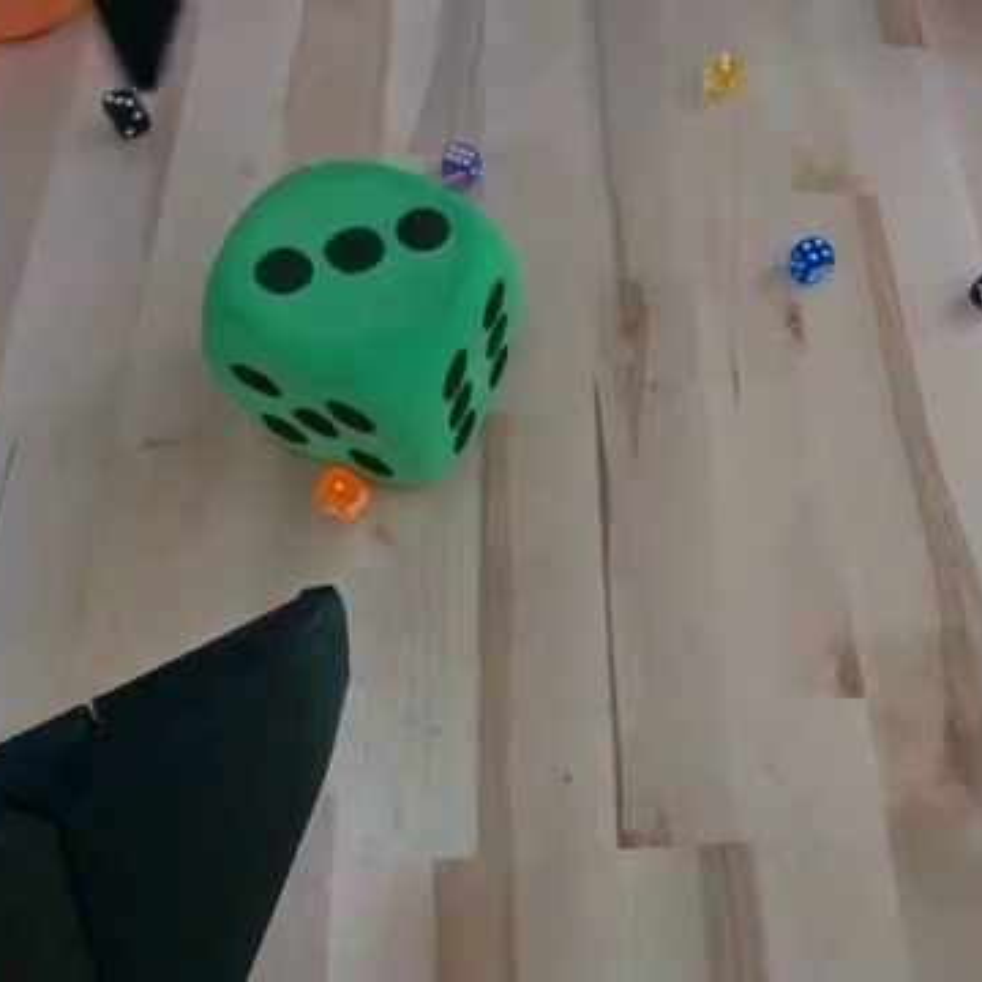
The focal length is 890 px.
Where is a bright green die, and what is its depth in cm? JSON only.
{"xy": [364, 295], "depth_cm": 25.5}
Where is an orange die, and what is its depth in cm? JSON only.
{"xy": [339, 492], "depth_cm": 30.4}
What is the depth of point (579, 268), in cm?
36.6
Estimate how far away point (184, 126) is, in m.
0.38
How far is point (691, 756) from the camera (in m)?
0.29
